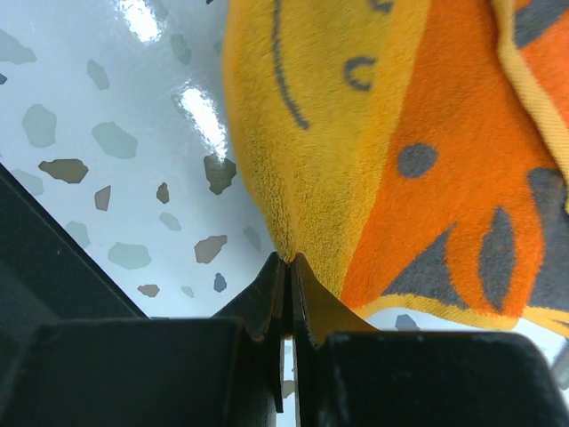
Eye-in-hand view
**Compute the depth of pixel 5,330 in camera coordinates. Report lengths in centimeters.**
About 18.7 centimeters.

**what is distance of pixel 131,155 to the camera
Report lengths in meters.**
About 0.156 meters.

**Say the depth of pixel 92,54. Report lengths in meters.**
About 0.139 meters.

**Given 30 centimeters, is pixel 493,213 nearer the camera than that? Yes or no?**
Yes.

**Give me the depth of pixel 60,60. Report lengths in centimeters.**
About 13.9 centimeters.

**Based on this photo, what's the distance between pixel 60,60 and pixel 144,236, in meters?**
About 0.082 meters.

